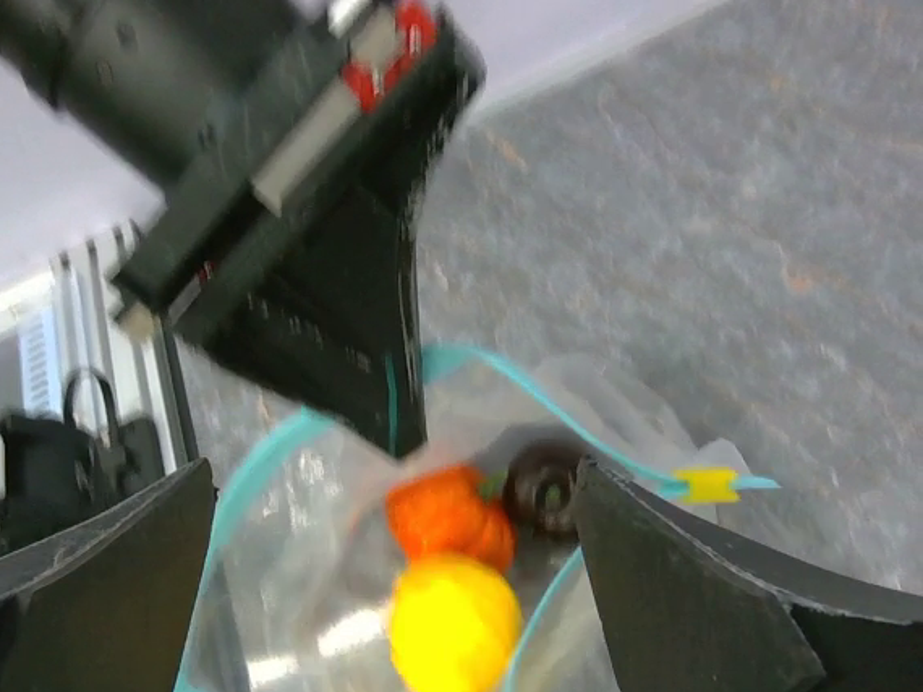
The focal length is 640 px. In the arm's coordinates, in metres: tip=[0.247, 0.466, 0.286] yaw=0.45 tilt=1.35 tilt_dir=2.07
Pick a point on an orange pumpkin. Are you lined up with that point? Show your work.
Orange pumpkin: pixel (439, 514)
Spot straight below the gripper: (481, 595)
Gap right in the picture ≈ -0.023 m
Gap up in the picture ≈ 0.048 m
Picture right, in the arm's axes = (cos(yaw), sin(yaw)) = (cos(0.45), sin(0.45)) = (0.900, 0.435)
Picture up, in the arm's axes = (-sin(yaw), cos(yaw)) = (-0.435, 0.900)
Move = gap right * picture right + gap up * picture up = -0.023 * (0.900, 0.435) + 0.048 * (-0.435, 0.900) = (-0.042, 0.033) m
Goal = tip + move = (0.247, 0.466) + (-0.042, 0.033) = (0.205, 0.499) m
Distance to move = sqrt((-0.042)^2 + 0.033^2) = 0.053 m
Lined up (within 0.02 m)? 0.053 >= 0.02, so no
